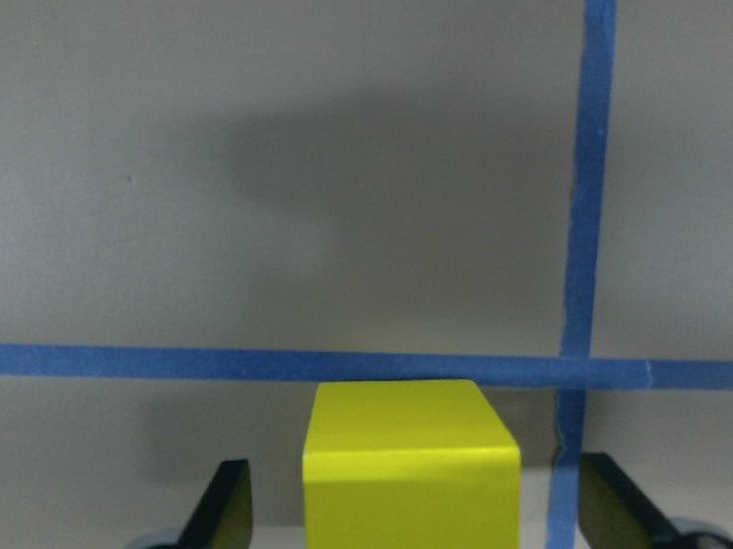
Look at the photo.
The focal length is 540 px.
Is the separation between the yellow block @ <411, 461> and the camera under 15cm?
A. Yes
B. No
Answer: A
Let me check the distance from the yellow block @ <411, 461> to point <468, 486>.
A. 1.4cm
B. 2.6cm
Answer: A
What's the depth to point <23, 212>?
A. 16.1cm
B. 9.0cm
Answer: A
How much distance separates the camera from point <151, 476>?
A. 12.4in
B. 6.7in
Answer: B
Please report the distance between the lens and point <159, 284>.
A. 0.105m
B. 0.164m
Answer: B
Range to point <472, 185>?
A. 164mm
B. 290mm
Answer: A
